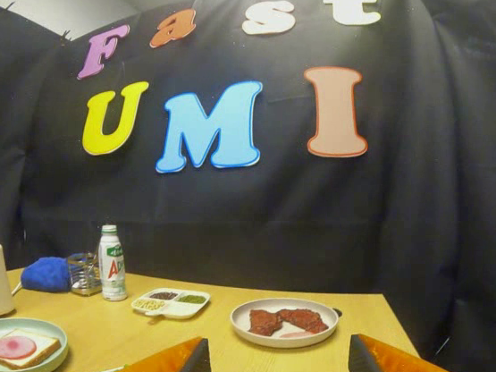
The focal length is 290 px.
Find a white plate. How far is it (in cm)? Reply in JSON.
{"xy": [323, 333], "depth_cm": 45.3}
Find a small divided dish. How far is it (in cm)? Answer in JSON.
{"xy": [172, 302], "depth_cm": 61.4}
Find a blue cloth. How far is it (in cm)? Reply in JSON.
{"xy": [46, 274], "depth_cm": 59.8}
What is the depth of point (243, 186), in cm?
78.7
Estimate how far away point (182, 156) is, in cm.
83.3
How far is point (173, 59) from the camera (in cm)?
85.0
